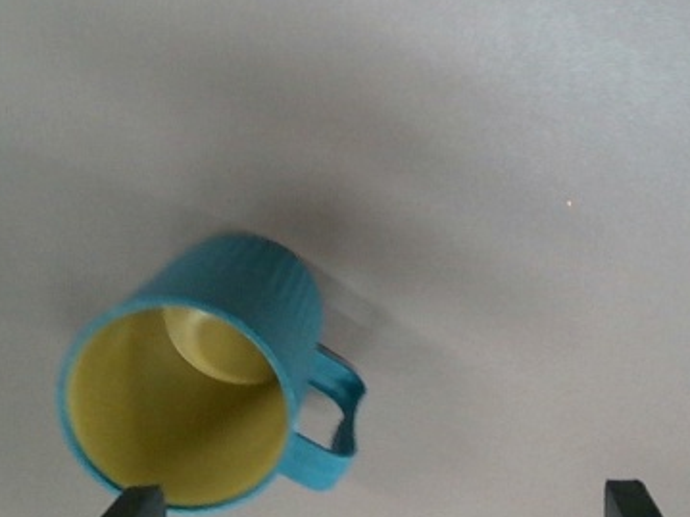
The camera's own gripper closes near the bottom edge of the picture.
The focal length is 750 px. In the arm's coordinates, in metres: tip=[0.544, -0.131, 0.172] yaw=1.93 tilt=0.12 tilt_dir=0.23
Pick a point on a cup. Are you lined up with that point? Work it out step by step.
Cup: pixel (185, 385)
Going straight down, the gripper lands at: (412, 269)
Gap right in the picture ≈ -0.100 m
Gap up in the picture ≈ -0.046 m
Picture right, in the arm's axes = (cos(yaw), sin(yaw)) = (cos(1.93), sin(1.93)) = (-0.352, 0.936)
Picture up, in the arm's axes = (-sin(yaw), cos(yaw)) = (-0.936, -0.352)
Move = gap right · picture right + gap up · picture up = -0.100 · (-0.352, 0.936) + (-0.046) · (-0.936, -0.352) = (0.078, -0.077) m
Goal = tip + move = (0.544, -0.131) + (0.078, -0.077) = (0.622, -0.208) m
Distance to move = √(0.078² + (-0.077)²) = 0.110 m
Lined up (within 0.02 m)? 0.110 ≥ 0.02, so no
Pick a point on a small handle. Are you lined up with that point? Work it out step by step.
Small handle: pixel (318, 466)
Going straight down, the gripper lands at: (412, 269)
Gap right in the picture ≈ -0.035 m
Gap up in the picture ≈ -0.057 m
Picture right, in the arm's axes = (cos(yaw), sin(yaw)) = (cos(1.93), sin(1.93)) = (-0.352, 0.936)
Picture up, in the arm's axes = (-sin(yaw), cos(yaw)) = (-0.936, -0.352)
Move = gap right · picture right + gap up · picture up = -0.035 · (-0.352, 0.936) + (-0.057) · (-0.936, -0.352) = (0.066, -0.013) m
Goal = tip + move = (0.544, -0.131) + (0.066, -0.013) = (0.610, -0.144) m
Distance to move = √(0.066² + (-0.013)²) = 0.067 m
Lined up (within 0.02 m)? 0.067 ≥ 0.02, so no
